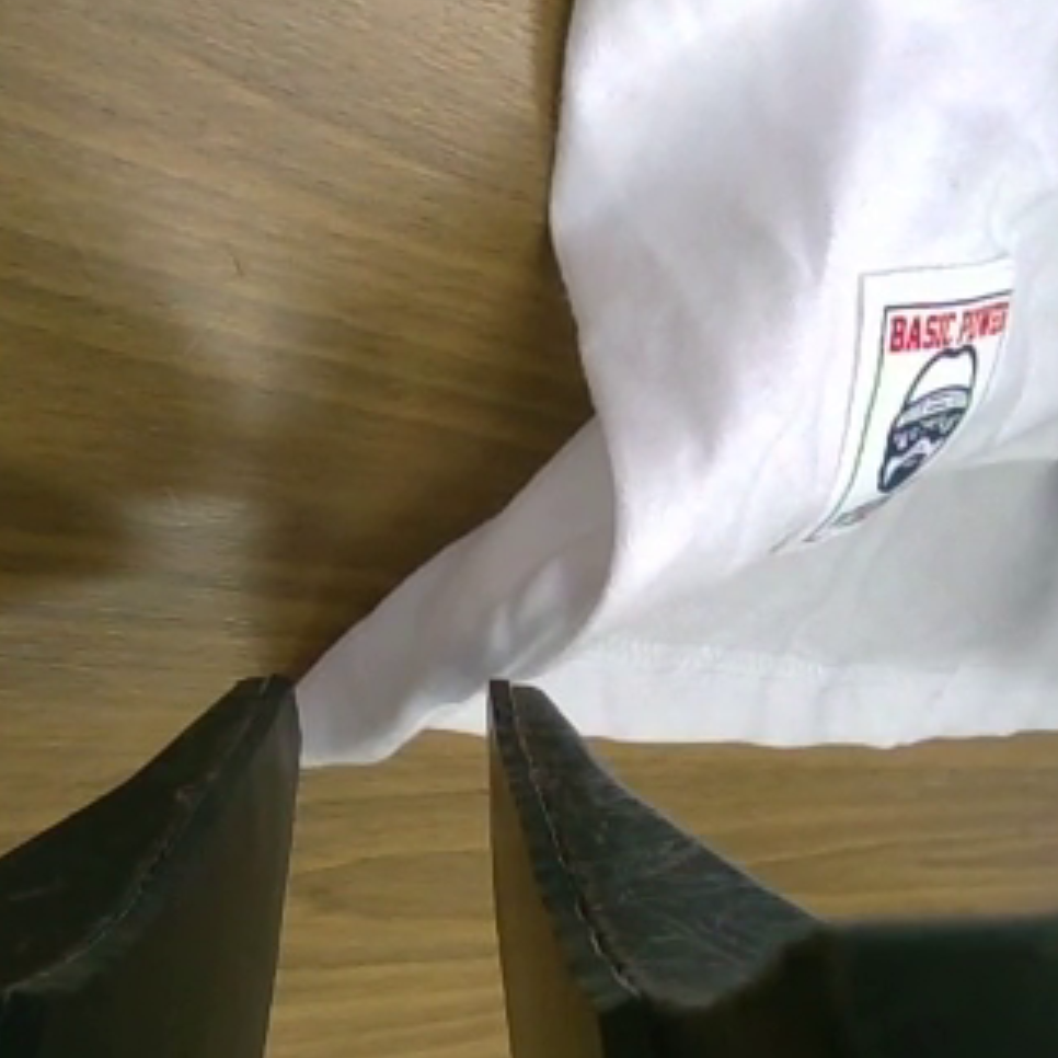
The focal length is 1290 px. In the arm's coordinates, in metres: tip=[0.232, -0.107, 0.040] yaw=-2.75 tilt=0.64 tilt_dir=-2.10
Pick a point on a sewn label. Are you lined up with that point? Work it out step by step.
Sewn label: at (931, 382)
Where the gripper would land if it went straight down: (273, 581)
Gap right in the image ≈ 0.082 m
Gap up in the image ≈ 0.023 m
Image right, in the arm's axes = (cos(yaw), sin(yaw)) = (cos(-2.75), sin(-2.75)) = (-0.924, -0.382)
Image up, in the arm's axes = (-sin(yaw), cos(yaw)) = (0.382, -0.924)
Move = gap right × image right + gap up × image up = 0.082 × (-0.924, -0.382) + 0.023 × (0.382, -0.924) = (-0.067, -0.053) m
Goal = tip + move = (0.232, -0.107) + (-0.067, -0.053) = (0.165, -0.160) m
Length of the move = √((-0.067)² + (-0.053)²) = 0.085 m
Lined up (within 0.02 m)? 0.085 ≥ 0.02, so no
